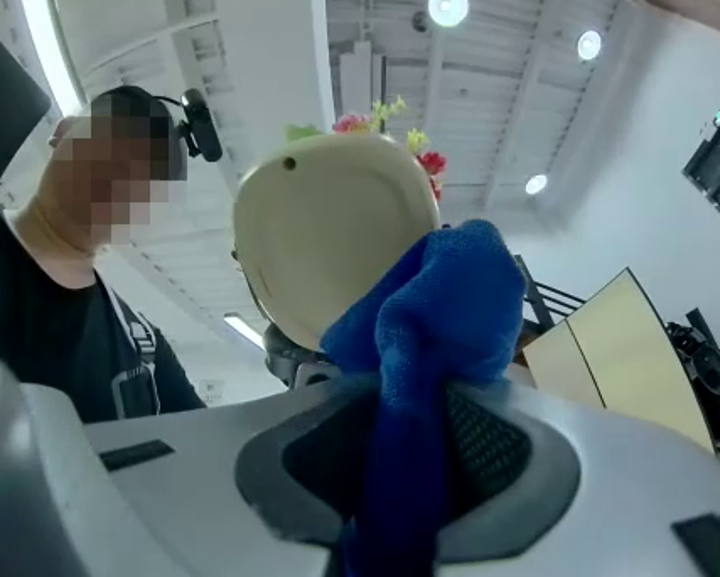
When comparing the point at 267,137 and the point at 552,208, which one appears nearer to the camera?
the point at 267,137

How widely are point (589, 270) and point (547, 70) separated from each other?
4.55m

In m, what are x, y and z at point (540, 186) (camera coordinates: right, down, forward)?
(3.833, -2.148, 4.291)

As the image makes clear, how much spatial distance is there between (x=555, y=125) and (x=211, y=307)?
7.61 m

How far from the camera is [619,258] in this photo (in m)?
3.50

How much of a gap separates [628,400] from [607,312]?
2.613ft

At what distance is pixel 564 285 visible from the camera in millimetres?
4410

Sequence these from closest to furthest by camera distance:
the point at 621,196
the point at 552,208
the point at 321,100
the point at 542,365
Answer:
the point at 321,100
the point at 542,365
the point at 621,196
the point at 552,208

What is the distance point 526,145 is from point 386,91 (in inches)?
137.61

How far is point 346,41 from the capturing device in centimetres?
297.3

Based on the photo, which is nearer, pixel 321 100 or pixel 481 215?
pixel 321 100

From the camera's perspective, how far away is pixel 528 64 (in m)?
2.93

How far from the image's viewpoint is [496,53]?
2.92m

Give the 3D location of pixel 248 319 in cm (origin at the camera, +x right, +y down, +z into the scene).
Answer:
(-171.7, 49.8, 394.3)

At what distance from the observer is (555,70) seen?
288.8cm

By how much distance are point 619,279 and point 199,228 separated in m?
3.70

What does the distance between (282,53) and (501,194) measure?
6494 mm

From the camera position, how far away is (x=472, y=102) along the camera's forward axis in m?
3.79

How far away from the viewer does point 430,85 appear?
3429 mm

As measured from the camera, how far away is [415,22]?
7.778ft

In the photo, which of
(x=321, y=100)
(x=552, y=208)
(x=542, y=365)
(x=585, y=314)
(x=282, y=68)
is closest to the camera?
(x=282, y=68)

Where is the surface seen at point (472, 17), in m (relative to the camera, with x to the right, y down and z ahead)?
(1.610, -4.371, 2.463)

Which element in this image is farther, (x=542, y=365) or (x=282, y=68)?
(x=542, y=365)
